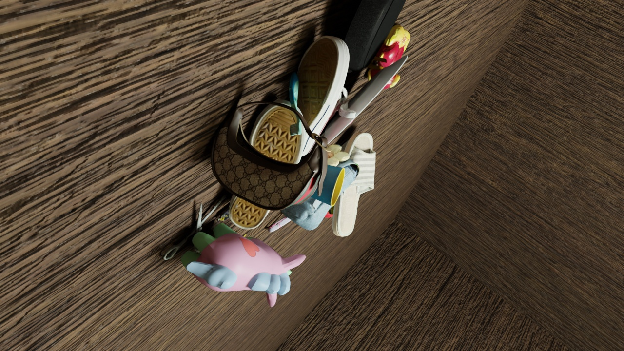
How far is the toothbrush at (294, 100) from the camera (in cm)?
66.3
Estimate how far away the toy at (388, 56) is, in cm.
94.3
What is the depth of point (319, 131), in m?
0.923
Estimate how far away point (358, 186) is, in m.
1.103
